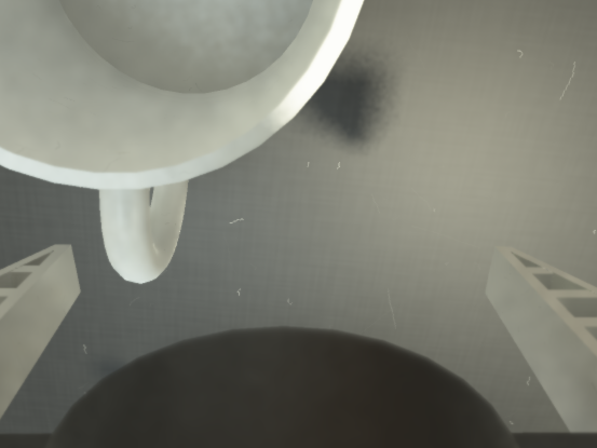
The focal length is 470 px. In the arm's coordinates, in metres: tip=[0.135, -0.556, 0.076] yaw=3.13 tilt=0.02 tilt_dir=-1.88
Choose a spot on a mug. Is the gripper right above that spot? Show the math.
Mug: at (139, 60)
Going straight down, the gripper lands at: (283, 178)
Offset right in the picture ≈ -0.044 m
Offset up in the picture ≈ 0.040 m
Picture right, in the arm's axes = (cos(yaw), sin(yaw)) = (cos(3.13), sin(3.13)) = (-1.000, 0.012)
Picture up, in the arm's axes = (-sin(yaw), cos(yaw)) = (-0.012, -1.000)
Move = offset right × picture right + offset up × picture up = -0.044 × (-1.000, 0.012) + 0.040 × (-0.012, -1.000) = (0.044, -0.041) m
Target = tip + move = (0.135, -0.556) + (0.044, -0.041) = (0.179, -0.597) m
Length of the move = √(0.044² + (-0.041)²) = 0.060 m
Lined up (within 0.02 m)? 0.060 ≥ 0.02, so no
